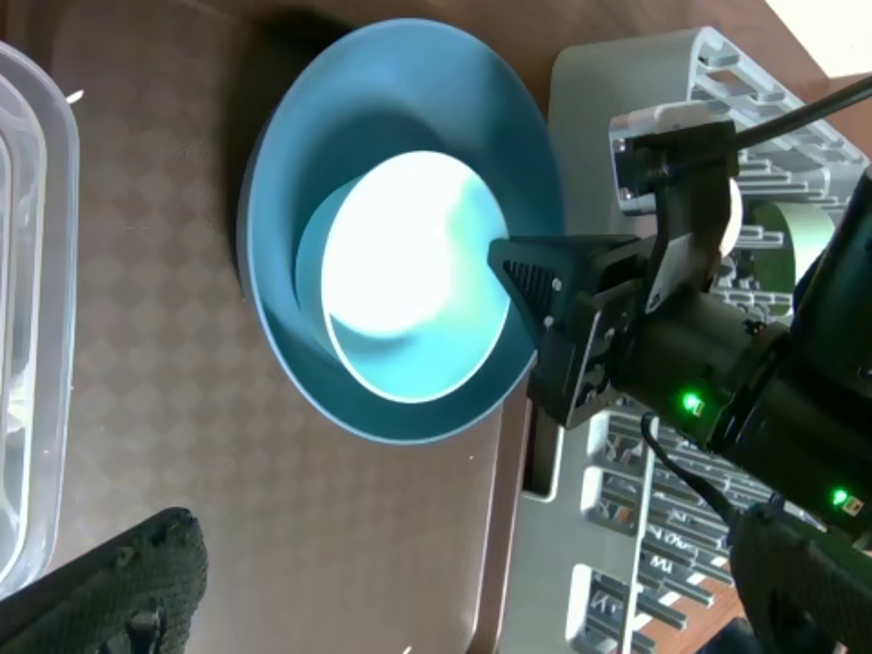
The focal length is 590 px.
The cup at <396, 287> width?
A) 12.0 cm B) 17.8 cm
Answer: A)
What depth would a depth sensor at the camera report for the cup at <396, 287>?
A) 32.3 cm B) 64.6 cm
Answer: A)
